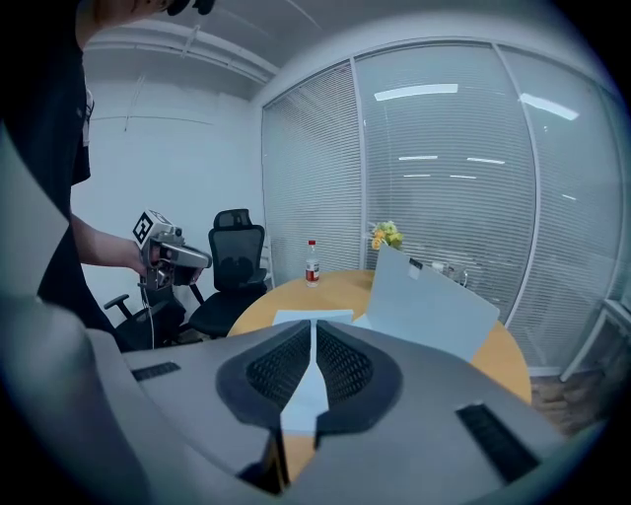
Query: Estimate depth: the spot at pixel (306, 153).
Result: 112.8 cm
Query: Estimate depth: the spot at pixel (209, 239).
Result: 116.0 cm
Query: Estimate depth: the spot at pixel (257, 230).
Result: 119.4 cm
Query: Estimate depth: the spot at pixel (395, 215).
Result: 85.0 cm
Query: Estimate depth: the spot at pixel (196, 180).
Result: 115.9 cm
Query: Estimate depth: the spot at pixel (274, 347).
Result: 6.6 cm
